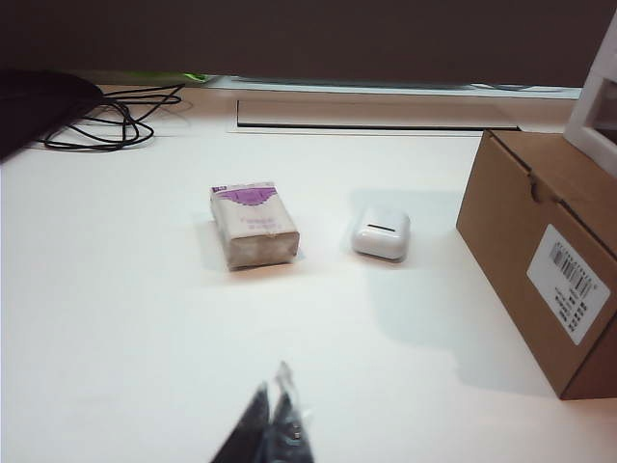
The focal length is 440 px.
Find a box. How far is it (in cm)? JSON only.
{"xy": [536, 222], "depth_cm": 26.9}
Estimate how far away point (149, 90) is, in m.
0.601
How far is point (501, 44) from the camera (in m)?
0.632
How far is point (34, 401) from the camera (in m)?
0.226
